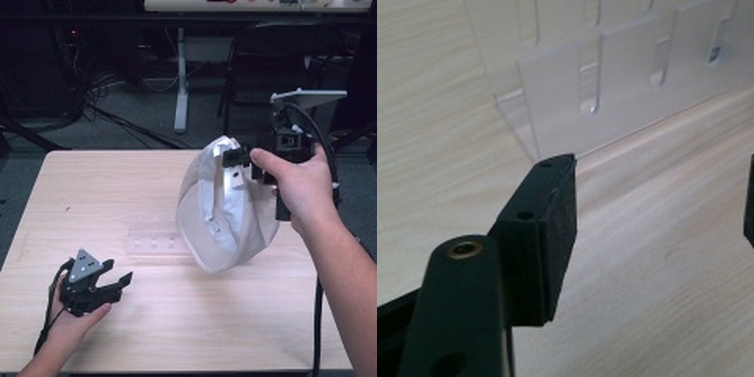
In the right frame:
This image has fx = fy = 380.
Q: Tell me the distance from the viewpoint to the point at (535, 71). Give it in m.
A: 0.15 m
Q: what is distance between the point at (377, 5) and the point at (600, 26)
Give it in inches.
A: 7 in
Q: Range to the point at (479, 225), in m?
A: 0.19 m
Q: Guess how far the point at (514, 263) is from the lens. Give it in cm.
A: 8 cm
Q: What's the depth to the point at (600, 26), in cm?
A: 23 cm
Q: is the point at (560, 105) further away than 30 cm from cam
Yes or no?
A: No
